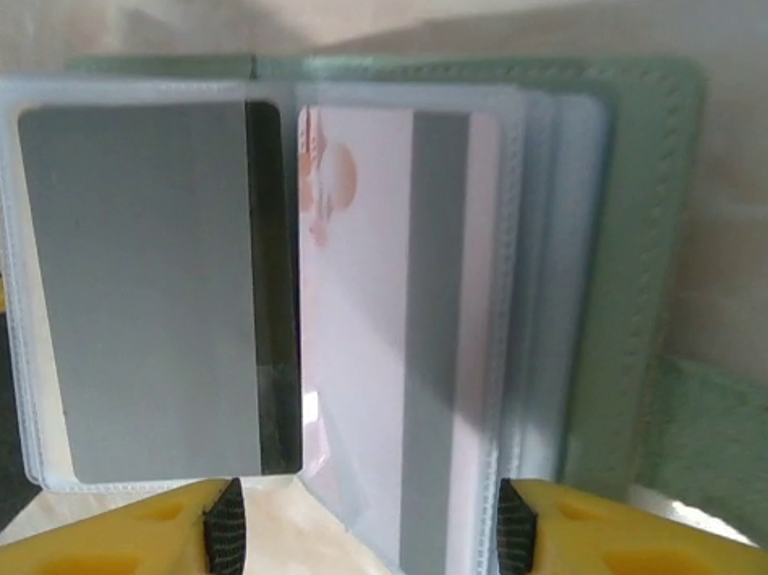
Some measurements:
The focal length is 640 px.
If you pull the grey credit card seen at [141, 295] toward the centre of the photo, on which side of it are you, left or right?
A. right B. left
A
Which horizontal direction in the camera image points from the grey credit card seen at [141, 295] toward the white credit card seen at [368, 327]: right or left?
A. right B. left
A
